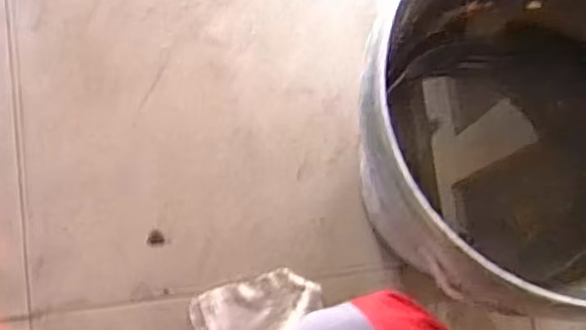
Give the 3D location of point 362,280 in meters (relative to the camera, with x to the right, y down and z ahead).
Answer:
(0.083, 0.142, 0.800)

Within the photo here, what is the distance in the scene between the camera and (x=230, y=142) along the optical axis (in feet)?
2.74

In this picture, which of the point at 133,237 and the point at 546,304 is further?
the point at 133,237

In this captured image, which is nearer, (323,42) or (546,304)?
(546,304)

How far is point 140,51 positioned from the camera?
2.789 ft

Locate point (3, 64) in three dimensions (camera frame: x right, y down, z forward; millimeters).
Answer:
(-384, -132, 848)

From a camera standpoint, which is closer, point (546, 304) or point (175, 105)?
point (546, 304)

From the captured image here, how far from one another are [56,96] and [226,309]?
0.35 m

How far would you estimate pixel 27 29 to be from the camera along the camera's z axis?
2.808 ft

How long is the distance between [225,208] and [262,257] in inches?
2.96

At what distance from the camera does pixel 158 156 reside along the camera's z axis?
0.83 m

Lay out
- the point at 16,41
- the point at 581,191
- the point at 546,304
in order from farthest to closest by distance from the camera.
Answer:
the point at 16,41 → the point at 581,191 → the point at 546,304

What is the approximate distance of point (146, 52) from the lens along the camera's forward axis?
850 mm

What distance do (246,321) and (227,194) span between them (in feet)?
0.52

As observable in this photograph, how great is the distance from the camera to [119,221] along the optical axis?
0.82m

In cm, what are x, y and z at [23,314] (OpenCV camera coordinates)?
(-33.9, 18.7, 79.3)

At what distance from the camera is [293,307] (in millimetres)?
778

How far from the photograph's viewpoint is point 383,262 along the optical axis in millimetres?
788

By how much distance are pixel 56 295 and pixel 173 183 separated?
203 millimetres

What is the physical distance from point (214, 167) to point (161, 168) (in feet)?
0.22

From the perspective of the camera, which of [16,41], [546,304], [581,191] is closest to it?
[546,304]

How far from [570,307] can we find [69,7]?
711 millimetres

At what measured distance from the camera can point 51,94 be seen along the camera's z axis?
2.759ft
